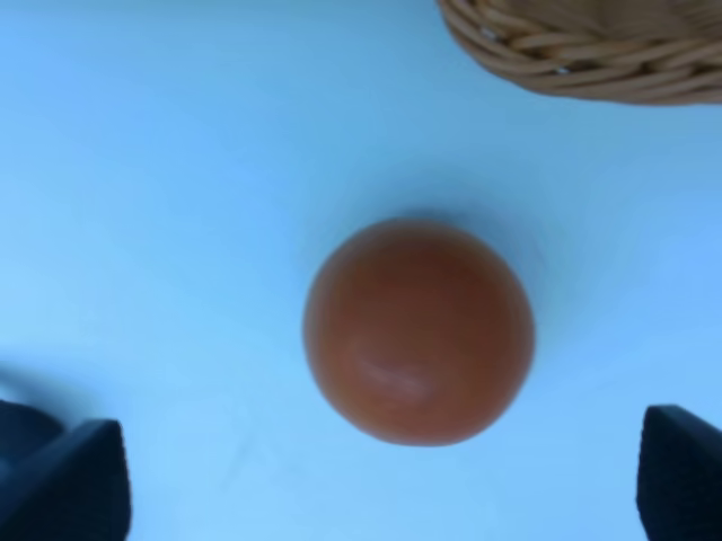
Prompt: Tell which is farther away: the peach near (419, 329) or the point at (696, 72).
Response: the peach near (419, 329)

Prompt: Tell which is farther away: the point at (403, 16) or the point at (77, 488).
Response: the point at (403, 16)

Prompt: Distance of the point at (77, 488) relative to the peach near (419, 329)?
Response: 9.4 cm

Prompt: Not the pixel distance, the real one: how far is the point at (672, 192) from the point at (210, 330)?
Response: 15.7 cm

